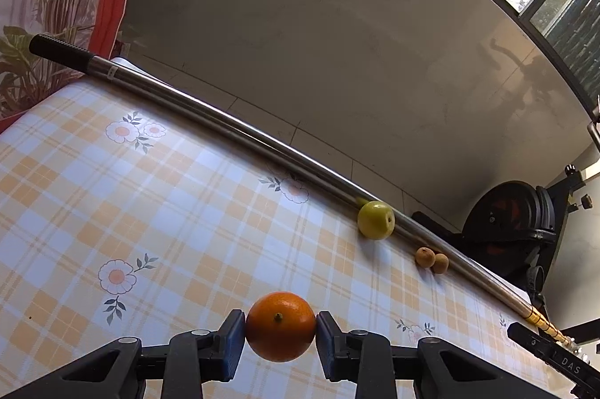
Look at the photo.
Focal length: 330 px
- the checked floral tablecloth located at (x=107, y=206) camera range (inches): 10.6
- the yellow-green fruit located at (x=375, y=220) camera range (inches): 15.0
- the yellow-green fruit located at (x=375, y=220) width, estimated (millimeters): 48
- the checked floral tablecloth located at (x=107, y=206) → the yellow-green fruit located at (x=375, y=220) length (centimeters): 29.1
